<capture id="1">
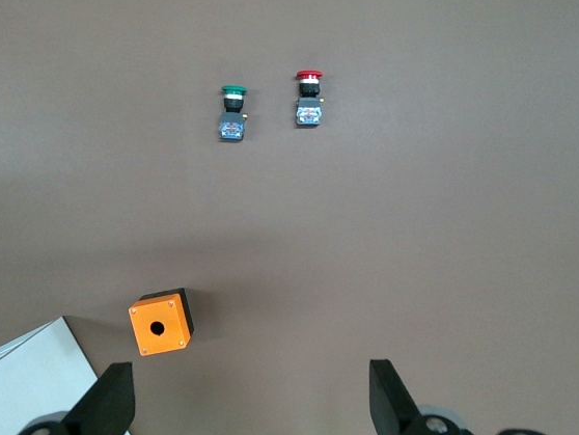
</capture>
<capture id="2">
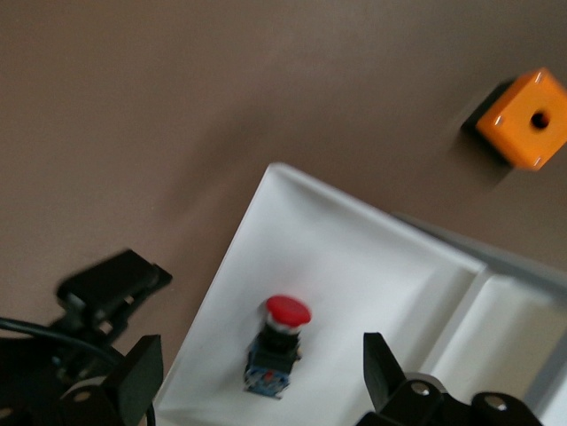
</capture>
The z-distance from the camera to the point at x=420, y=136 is 42.2 cm.
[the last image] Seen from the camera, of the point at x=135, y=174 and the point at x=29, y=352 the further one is the point at x=135, y=174.
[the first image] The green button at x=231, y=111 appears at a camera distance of 60.4 cm.
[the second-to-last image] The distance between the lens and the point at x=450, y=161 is 63.7 cm.
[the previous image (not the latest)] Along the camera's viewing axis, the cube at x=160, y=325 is 61.0 cm out.
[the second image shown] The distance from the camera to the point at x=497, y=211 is 44.2 cm.
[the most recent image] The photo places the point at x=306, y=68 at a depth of 40.3 cm.
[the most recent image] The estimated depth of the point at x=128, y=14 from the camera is 38.5 cm.
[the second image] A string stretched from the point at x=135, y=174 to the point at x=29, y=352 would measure 25.0 cm.
